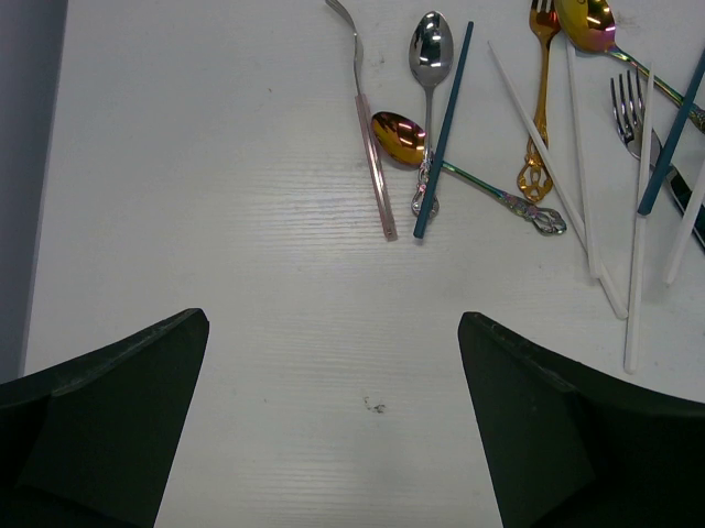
Need depth of the spot at (305, 243) from the camera. I need it in cm. No need to be exact. Reply in plain English.
=> 33 centimetres from the camera.
Need depth of the spot at (237, 205) from the camera. I need it in cm. No need to be exact. Reply in plain English.
=> 34 centimetres from the camera.
Need depth of the spot at (610, 342) from the camera. I need it in cm. No need to be exact. Reply in plain English.
=> 30 centimetres from the camera.
Need depth of the spot at (73, 191) from the camera. I need it in cm. No need to be exact. Reply in plain English.
=> 36 centimetres from the camera.
